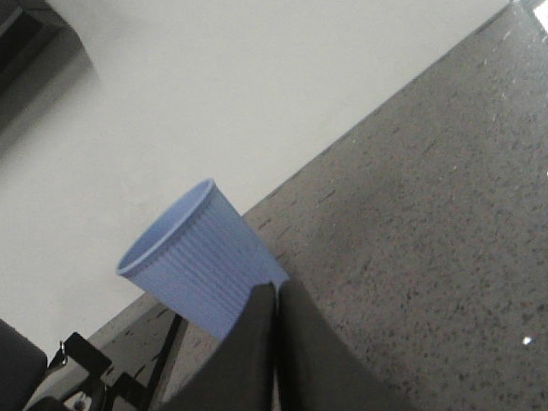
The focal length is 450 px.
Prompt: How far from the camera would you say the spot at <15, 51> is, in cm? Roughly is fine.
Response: 47

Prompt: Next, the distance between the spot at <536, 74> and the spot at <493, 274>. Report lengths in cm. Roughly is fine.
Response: 20

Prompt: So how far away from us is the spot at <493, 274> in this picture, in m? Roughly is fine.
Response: 0.21

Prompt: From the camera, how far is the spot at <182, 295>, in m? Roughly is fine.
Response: 0.27

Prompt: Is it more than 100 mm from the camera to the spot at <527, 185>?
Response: Yes.

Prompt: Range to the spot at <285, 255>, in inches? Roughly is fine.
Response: 16

